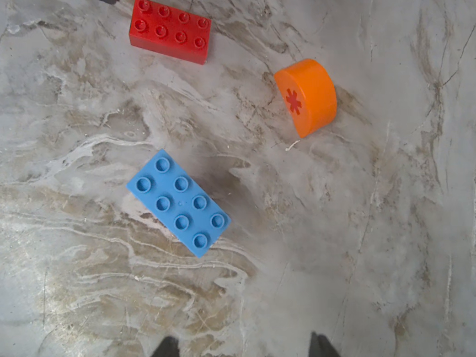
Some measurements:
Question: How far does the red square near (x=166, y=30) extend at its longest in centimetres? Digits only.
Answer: 6.3

